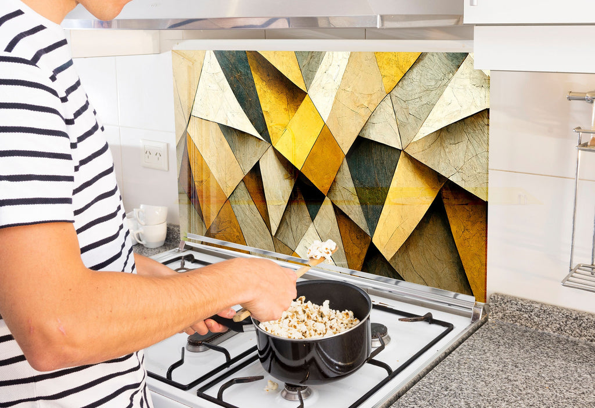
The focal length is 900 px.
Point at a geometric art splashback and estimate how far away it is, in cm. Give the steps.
Pixel: (339, 157)
Edge pixels: (176, 119), (486, 193)
Size in pixels = √((486 - 176)² + (193 - 119)²) = 319 px
Physical size ≈ 66.4 cm
Distance from the camera = focal length · physical size / size in pixels = 900 · 66.4 / 319 = 187.3 cm
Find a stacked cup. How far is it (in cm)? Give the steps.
Pixel: (150, 225)
Edge pixels: (149, 247), (151, 205)
Size in pixels = √((151 - 149)² + (247 - 205)²) = 42 px
Physical size ≈ 10.4 cm
Distance from the camera = focal length · physical size / size in pixels = 900 · 10.4 / 42 = 222.9 cm
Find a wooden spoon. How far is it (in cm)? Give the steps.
Pixel: (298, 273)
Edge pixels: (233, 320), (336, 247)
Size in pixels = √((336 - 233)² + (320 - 247)²) = 126 px
Physical size ≈ 21.0 cm
Distance from the camera = focal length · physical size / size in pixels = 900 · 21.0 / 126 = 150.0 cm
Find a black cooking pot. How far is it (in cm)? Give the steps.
Pixel: (319, 349)
Edge pixels: (270, 373), (371, 303)
Size in pixels = √((371 - 270)² + (373 - 303)²) = 123 px
Physical size ≈ 21.0 cm
Distance from the camera = focal length · physical size / size in pixels = 900 · 21.0 / 123 = 153.7 cm
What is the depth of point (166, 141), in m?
2.237
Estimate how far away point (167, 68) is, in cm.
217.2
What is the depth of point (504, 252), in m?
1.763
